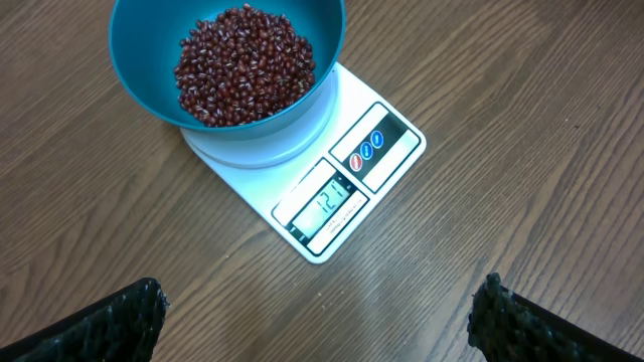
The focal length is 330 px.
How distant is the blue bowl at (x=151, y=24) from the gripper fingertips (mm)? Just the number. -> 268
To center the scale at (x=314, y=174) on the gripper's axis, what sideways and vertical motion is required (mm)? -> left by 8, down by 46
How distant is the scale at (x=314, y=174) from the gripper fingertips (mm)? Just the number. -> 191
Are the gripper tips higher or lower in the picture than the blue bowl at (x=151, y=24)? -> lower
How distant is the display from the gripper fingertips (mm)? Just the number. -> 184
